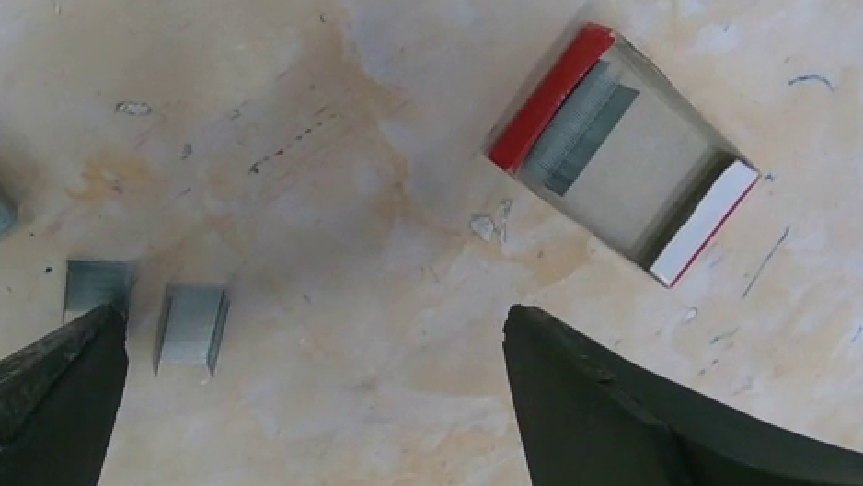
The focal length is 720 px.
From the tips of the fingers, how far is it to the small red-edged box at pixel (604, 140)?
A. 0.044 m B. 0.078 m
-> B
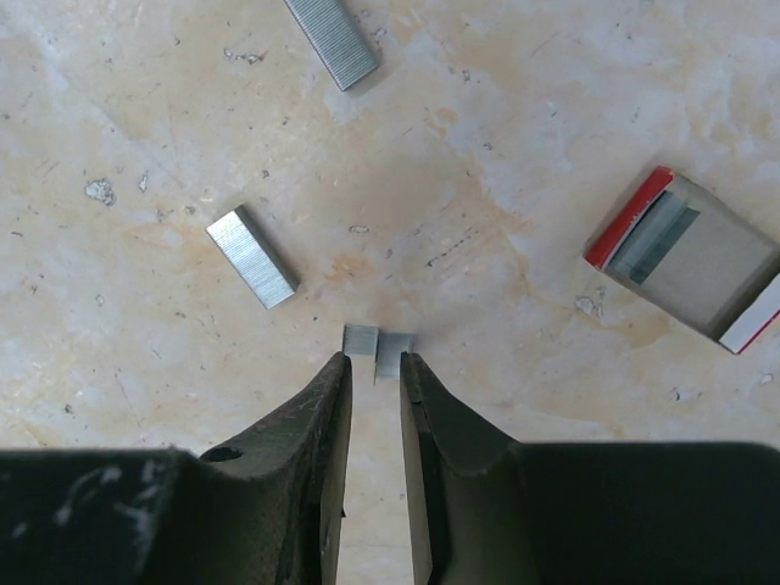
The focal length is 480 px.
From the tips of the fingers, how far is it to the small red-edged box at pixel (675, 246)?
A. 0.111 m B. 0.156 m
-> A
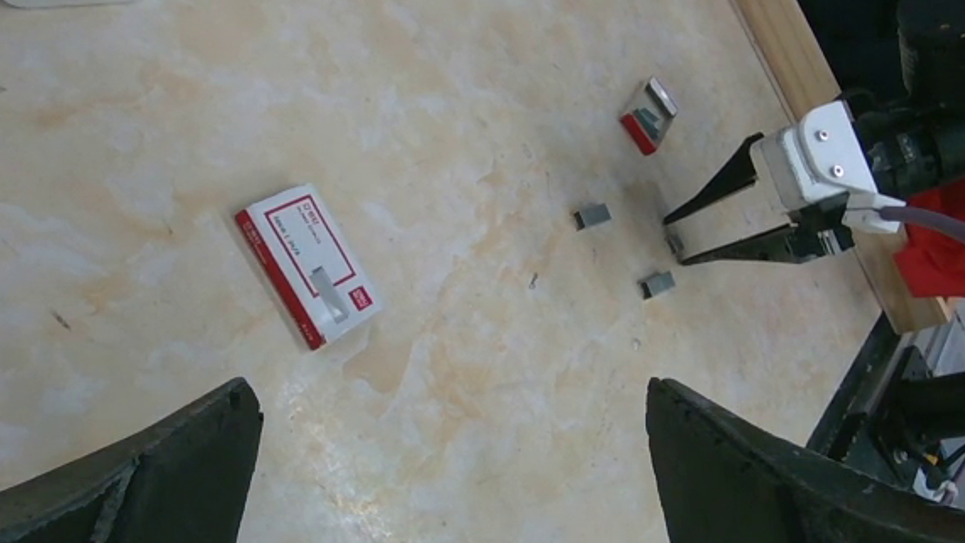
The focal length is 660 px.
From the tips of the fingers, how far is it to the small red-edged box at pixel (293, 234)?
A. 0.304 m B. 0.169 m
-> B
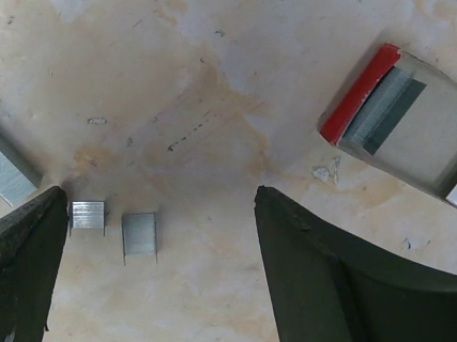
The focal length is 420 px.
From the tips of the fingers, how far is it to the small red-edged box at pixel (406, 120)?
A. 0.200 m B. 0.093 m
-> B
